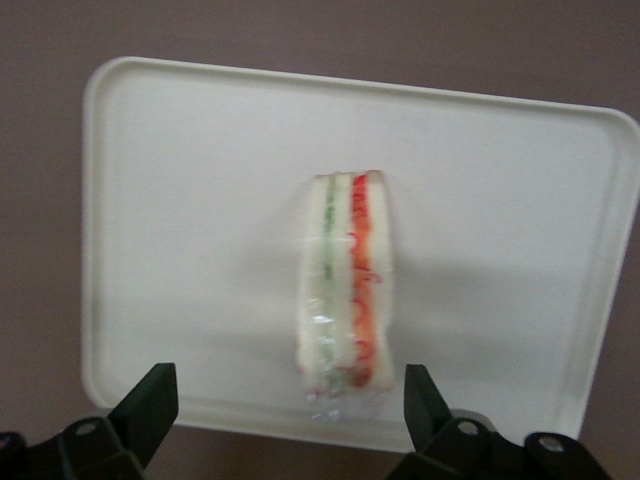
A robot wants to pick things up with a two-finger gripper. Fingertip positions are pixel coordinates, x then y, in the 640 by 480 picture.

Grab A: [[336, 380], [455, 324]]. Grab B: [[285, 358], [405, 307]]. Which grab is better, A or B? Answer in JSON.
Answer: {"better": "B", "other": "finger_hits_object"}

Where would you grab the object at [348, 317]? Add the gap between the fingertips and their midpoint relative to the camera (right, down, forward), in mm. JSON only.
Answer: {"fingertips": [[283, 287], [402, 284]], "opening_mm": 75, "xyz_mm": [13, 26, 245]}

